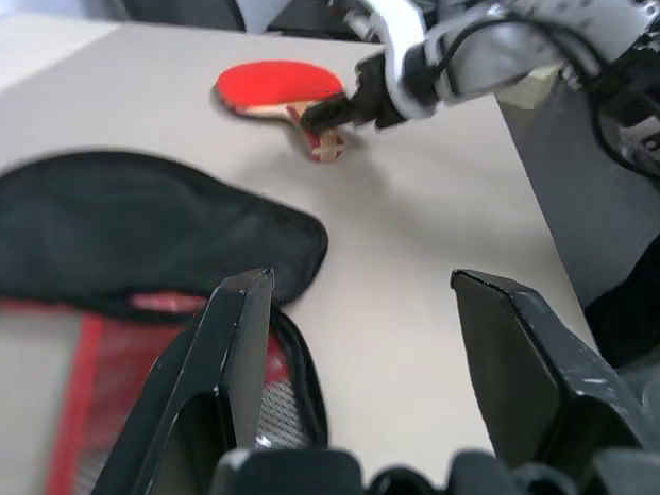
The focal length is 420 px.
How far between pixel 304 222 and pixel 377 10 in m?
0.172

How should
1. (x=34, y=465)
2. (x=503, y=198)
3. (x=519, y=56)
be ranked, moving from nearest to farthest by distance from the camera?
(x=34, y=465) < (x=519, y=56) < (x=503, y=198)

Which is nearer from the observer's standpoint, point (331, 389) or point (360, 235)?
point (331, 389)

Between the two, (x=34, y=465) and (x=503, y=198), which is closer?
(x=34, y=465)

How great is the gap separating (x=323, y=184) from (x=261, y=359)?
30.2cm

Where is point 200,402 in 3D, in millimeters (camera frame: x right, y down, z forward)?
(-19, 22, 60)

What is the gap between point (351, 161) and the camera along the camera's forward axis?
0.405 meters

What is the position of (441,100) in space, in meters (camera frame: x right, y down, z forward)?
(0.086, -0.113, 0.321)

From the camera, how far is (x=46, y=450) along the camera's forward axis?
0.193 metres

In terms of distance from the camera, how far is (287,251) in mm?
297

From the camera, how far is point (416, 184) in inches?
15.08

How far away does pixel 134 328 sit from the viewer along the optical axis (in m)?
0.231

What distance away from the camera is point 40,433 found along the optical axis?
0.198 metres

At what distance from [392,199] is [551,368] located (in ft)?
1.012

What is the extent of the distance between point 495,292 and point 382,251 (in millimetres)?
233

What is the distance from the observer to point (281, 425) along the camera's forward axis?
7.98 inches

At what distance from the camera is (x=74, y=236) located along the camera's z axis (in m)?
0.287

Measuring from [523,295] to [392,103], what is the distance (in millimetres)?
288

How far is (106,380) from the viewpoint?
0.207 metres

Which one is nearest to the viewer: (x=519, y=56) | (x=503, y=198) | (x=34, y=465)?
(x=34, y=465)

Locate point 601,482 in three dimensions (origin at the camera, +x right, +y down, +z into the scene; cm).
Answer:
(3.7, 3.2, 5.6)

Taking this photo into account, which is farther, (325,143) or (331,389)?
(325,143)
